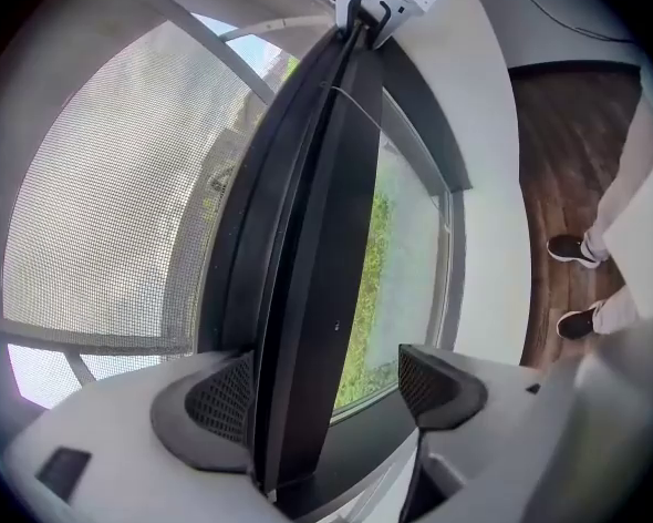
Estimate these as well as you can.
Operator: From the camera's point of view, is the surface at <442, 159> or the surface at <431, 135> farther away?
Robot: The surface at <442, 159>
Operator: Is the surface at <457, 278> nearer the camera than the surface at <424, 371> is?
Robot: No
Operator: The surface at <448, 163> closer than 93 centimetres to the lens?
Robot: Yes
